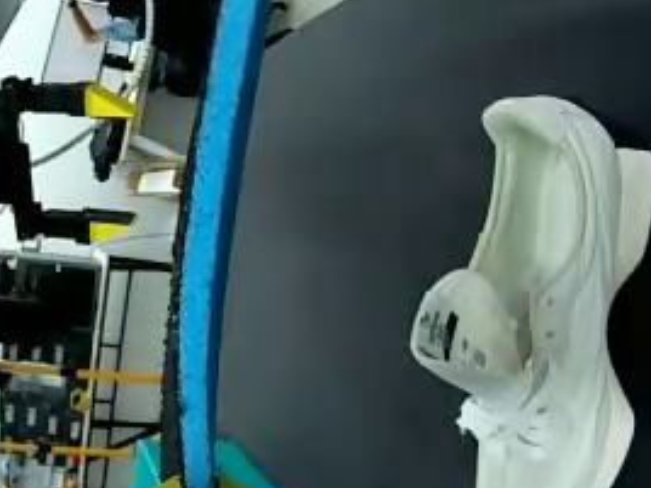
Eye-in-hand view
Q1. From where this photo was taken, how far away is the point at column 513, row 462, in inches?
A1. 11.2 inches.

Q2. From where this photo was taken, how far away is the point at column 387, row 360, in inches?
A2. 19.8 inches.

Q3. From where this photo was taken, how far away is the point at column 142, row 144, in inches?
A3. 98.3 inches.

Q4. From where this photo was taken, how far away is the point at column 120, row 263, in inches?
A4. 115.5 inches.

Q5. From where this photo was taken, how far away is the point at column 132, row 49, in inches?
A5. 105.5 inches.

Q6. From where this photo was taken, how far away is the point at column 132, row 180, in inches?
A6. 119.2 inches.

